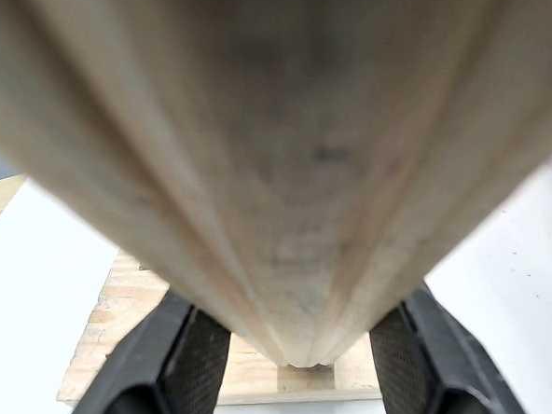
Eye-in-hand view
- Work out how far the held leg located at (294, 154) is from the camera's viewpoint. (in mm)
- 39 mm
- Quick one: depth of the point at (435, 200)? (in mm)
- 43 mm
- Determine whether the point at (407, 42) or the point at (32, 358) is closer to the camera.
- the point at (407, 42)
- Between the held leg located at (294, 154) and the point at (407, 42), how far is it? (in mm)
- 18 mm
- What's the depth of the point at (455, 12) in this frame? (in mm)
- 32 mm
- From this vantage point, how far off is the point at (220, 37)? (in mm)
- 34 mm
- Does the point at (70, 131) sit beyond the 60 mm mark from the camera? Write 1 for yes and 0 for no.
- 0
